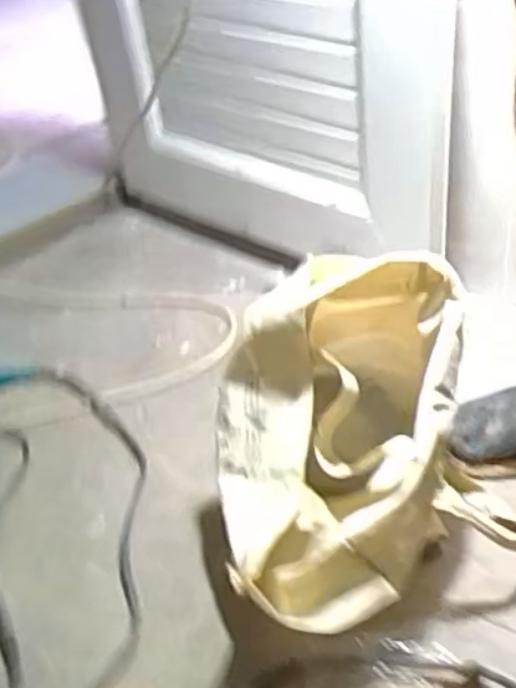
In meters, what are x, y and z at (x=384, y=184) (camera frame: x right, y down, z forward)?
(0.154, -0.188, 0.936)

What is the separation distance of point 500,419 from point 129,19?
792 millimetres

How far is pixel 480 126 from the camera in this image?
0.93 m

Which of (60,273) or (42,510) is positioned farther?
(60,273)

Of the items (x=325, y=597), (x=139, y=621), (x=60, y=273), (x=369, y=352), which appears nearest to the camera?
(x=325, y=597)

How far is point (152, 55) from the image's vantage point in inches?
47.12

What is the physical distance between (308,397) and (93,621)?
28.7 cm

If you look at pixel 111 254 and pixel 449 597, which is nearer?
pixel 449 597

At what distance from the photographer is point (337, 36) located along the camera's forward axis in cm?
92.1

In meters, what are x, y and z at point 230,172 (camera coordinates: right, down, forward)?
(-0.035, -0.245, 1.177)

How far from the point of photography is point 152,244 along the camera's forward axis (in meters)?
1.33

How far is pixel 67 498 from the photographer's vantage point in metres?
0.83

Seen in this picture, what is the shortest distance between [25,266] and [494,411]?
0.87 m

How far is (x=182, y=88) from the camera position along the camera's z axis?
1154 millimetres

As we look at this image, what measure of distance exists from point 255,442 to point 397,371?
18.2 cm

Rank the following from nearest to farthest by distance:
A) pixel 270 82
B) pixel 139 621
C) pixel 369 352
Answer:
pixel 139 621
pixel 369 352
pixel 270 82

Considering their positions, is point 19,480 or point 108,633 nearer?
point 108,633

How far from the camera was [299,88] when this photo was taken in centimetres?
99.3

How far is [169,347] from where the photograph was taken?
3.458ft

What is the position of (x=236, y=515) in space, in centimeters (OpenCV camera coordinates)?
(-1.9, 15.1, 66.4)

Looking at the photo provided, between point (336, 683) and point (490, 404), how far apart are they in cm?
34.5

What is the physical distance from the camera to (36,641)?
2.187ft

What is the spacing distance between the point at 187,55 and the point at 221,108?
0.249 ft
